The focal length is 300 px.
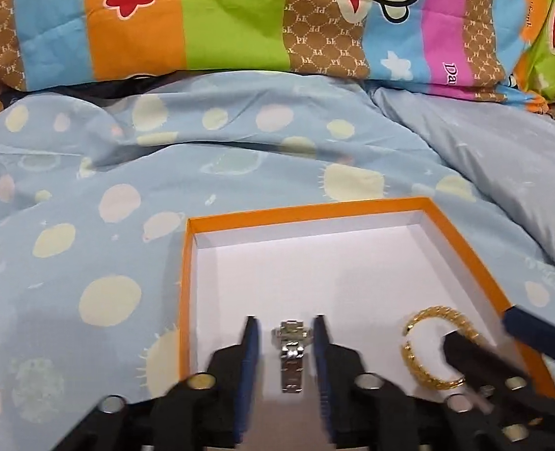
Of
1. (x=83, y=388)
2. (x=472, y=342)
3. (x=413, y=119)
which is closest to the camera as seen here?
(x=472, y=342)

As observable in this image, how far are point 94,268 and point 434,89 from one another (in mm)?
623

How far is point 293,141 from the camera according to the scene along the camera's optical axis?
1.065ft

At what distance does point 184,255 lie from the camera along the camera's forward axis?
0.196 m

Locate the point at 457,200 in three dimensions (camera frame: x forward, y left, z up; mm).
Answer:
(271, -185, 29)

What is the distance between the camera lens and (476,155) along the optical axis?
1.033ft

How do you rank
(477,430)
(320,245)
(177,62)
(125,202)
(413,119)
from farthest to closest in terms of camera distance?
(413,119), (177,62), (125,202), (320,245), (477,430)

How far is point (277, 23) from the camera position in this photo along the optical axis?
0.378m

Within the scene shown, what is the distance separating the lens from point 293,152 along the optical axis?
329mm

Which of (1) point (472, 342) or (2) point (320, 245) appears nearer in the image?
(1) point (472, 342)

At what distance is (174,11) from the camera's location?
1.040 feet

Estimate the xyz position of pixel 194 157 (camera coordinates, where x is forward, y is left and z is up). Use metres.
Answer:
(0.317, 0.091, 0.075)

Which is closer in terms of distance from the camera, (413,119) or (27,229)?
(27,229)

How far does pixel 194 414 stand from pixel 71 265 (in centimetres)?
22.1

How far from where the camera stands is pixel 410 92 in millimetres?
508

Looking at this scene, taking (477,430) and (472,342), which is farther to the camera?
(472,342)

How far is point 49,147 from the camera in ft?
1.112

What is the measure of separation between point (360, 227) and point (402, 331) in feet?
0.323

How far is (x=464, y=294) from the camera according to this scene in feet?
0.648

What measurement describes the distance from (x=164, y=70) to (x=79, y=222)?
238mm

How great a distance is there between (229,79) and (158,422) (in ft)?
1.327

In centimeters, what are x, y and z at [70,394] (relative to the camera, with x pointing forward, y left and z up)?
(13.5, 13.2, -10.3)

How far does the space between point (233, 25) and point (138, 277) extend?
35.8 cm
